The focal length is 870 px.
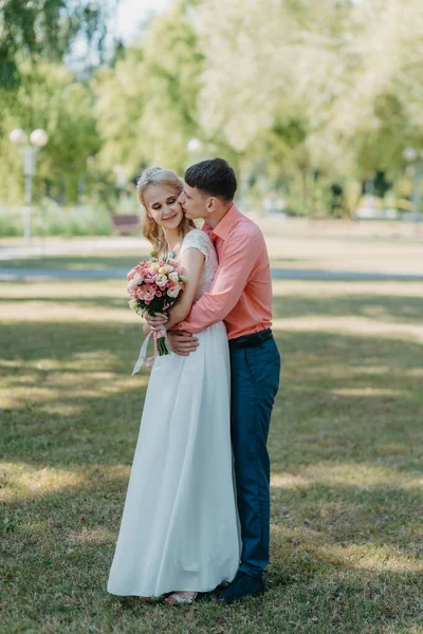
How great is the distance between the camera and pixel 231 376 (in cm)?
377

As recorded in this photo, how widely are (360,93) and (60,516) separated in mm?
27507

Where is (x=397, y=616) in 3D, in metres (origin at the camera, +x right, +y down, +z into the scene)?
(0.80, 1.29, 3.73)

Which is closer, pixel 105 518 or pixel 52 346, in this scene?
pixel 105 518

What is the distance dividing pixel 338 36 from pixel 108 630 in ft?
105

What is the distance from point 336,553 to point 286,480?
1.20 meters

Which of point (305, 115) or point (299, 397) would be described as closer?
point (299, 397)

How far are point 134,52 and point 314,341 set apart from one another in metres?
38.4

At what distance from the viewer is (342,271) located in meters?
21.0

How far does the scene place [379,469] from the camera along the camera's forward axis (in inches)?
233

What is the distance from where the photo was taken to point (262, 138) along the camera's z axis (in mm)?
40844

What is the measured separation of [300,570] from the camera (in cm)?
421

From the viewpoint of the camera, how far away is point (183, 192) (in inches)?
143

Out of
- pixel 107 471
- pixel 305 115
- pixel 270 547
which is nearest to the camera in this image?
pixel 270 547

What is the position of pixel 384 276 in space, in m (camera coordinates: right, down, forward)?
(3.96, -0.93, 19.83)

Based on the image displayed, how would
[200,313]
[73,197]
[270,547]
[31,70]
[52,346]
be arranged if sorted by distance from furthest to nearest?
[73,197]
[31,70]
[52,346]
[270,547]
[200,313]

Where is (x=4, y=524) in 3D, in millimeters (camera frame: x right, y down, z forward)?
(-1101, 1107, 4617)

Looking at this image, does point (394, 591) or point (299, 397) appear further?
point (299, 397)

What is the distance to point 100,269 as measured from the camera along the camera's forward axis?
64.8 feet

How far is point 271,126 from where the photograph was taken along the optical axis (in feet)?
123

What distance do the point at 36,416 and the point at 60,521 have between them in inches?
89.9

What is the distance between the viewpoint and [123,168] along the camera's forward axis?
167 ft

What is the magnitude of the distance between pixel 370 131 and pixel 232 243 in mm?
31447
